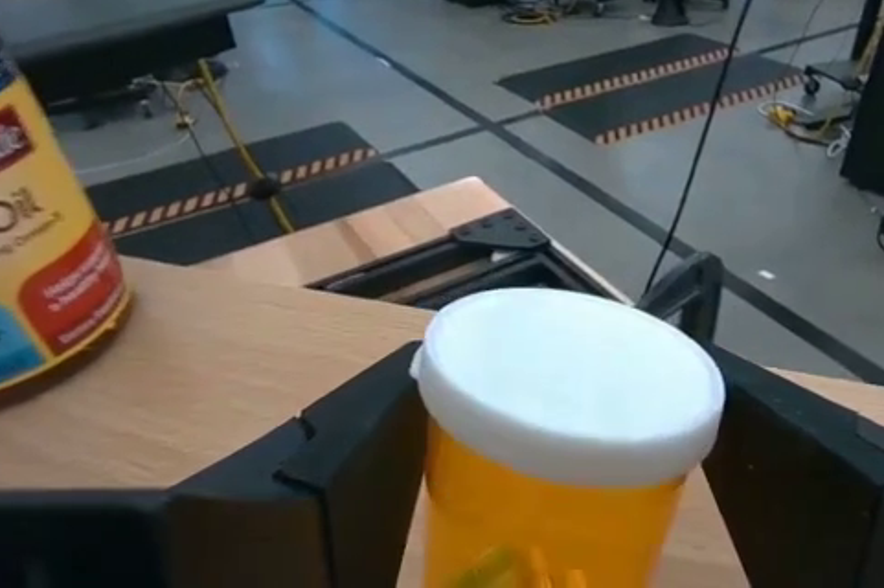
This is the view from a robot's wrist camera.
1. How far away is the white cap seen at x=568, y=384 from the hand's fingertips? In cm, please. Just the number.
3.0
